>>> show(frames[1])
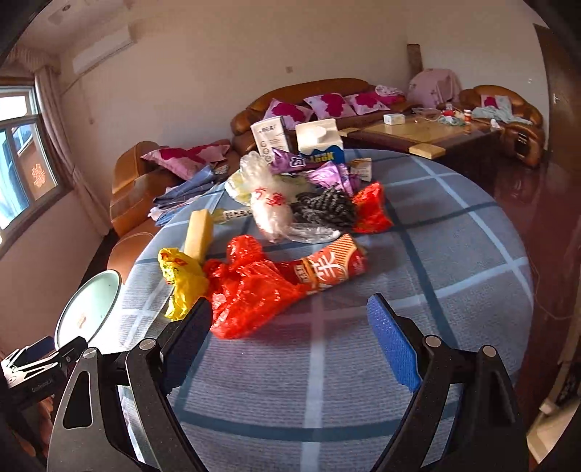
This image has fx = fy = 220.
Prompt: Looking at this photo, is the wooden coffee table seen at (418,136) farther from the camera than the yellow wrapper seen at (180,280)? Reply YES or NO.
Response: YES

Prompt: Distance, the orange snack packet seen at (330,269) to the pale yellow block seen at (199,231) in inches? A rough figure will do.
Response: 8

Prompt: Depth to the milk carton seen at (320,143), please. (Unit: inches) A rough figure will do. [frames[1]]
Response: 13

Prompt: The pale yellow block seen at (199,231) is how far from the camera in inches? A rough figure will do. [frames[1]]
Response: 12

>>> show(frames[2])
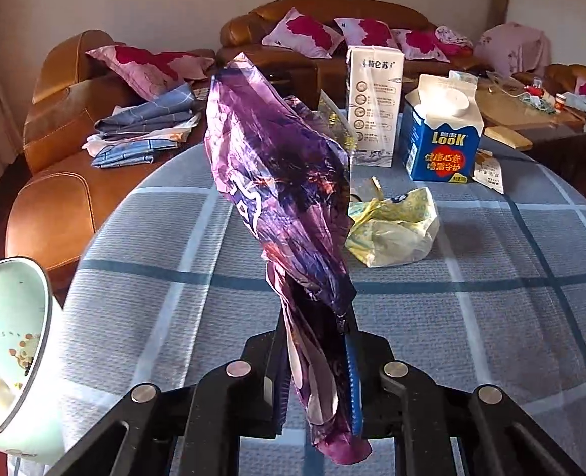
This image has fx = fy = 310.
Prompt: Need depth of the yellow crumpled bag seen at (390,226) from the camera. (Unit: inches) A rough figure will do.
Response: 9

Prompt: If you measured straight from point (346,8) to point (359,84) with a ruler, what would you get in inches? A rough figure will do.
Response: 98

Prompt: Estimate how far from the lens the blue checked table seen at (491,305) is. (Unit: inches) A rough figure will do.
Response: 8

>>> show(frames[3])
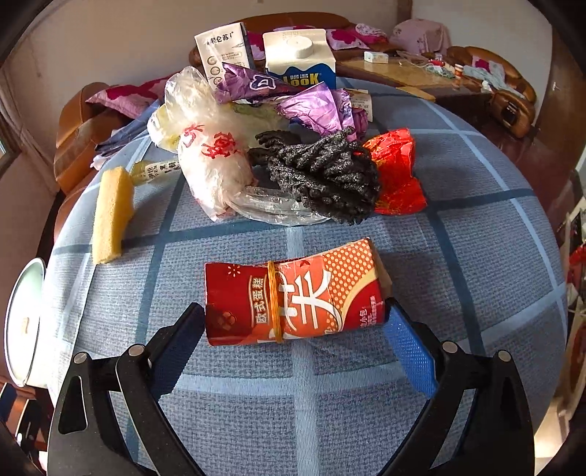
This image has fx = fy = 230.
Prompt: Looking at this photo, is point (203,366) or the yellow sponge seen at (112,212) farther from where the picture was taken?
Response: yellow sponge seen at (112,212)

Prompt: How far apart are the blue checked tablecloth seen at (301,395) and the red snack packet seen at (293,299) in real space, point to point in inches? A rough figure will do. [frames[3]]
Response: 2

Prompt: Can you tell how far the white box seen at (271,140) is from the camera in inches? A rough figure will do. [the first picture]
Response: 14

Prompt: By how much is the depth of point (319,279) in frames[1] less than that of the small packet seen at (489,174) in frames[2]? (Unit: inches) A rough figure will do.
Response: 4

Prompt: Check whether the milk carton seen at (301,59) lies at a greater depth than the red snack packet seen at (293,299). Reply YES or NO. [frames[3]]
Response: YES

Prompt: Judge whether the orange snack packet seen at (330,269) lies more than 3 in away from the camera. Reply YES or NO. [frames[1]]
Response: YES

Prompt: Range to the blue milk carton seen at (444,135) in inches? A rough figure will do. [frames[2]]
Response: 11

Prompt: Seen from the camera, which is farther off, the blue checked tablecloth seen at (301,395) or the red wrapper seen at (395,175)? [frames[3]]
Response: red wrapper

